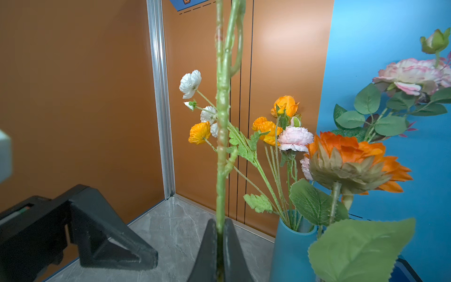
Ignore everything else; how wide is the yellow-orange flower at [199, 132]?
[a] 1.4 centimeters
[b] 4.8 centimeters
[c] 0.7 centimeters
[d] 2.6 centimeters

[b]

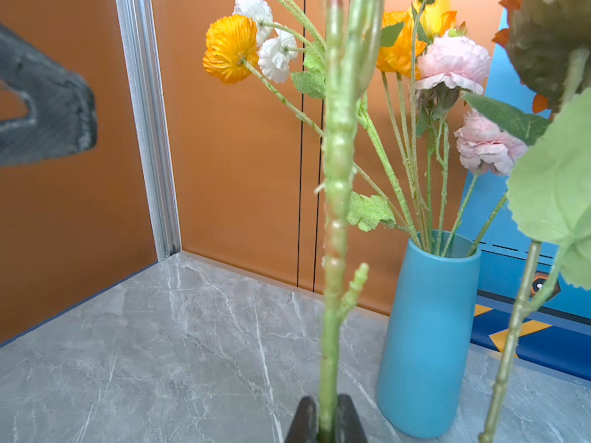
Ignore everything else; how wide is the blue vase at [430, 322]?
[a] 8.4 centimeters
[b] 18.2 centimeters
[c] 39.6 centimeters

[a]

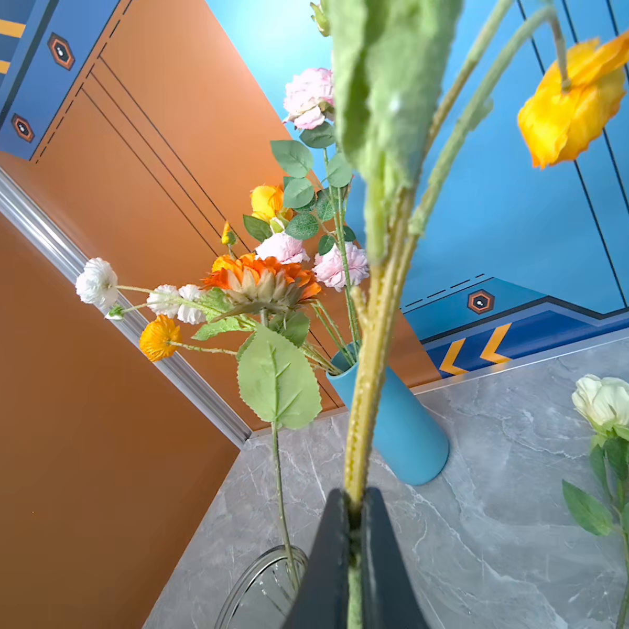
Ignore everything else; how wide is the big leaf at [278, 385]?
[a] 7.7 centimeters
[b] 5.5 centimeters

[a]

